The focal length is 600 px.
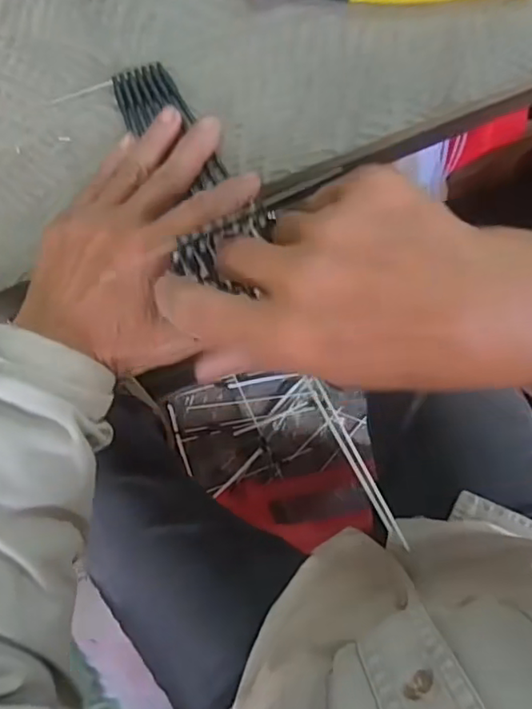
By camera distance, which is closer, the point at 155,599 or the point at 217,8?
the point at 217,8

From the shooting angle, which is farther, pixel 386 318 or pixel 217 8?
pixel 217 8

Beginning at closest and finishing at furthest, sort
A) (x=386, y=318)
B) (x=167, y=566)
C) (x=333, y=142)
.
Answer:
(x=386, y=318) < (x=333, y=142) < (x=167, y=566)

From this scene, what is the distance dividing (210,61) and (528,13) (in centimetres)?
18.7

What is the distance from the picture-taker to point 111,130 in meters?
0.340

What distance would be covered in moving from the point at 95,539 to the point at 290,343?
37.1 cm

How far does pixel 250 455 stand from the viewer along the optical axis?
1089mm

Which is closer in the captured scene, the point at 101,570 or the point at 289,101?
the point at 289,101

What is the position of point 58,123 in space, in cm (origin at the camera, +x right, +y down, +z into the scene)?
(-11.7, -13.0, 34.3)

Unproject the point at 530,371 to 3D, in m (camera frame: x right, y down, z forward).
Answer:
(0.088, 0.006, 0.198)

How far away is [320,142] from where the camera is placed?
0.338m

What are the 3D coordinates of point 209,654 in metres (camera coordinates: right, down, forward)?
(-0.044, 0.233, 0.456)

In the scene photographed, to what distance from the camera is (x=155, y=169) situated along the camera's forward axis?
0.317 metres

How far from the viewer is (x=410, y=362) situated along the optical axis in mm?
200

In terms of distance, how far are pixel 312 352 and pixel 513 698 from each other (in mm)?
133

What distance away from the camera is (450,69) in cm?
34.6

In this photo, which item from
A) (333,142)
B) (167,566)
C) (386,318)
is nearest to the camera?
(386,318)

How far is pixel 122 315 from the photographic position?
282 millimetres

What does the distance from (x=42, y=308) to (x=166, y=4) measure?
20.0cm

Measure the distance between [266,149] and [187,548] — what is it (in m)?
0.311

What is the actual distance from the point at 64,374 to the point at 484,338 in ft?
0.600

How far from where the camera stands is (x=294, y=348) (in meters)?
0.195

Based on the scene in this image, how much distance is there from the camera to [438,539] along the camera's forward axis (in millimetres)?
412
